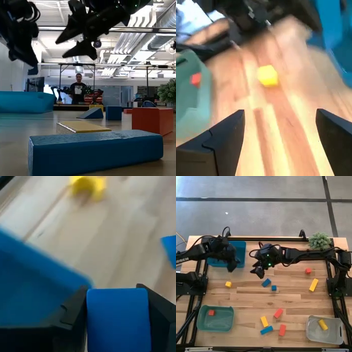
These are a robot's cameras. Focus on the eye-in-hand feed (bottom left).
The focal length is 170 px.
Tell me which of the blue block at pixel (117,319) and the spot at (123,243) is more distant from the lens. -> The spot at (123,243)
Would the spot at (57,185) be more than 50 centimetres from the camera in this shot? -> No
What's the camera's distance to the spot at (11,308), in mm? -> 244 millimetres
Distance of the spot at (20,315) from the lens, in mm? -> 242 millimetres
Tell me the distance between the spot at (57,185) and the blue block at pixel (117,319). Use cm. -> 31 centimetres
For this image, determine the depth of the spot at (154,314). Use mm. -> 73 millimetres
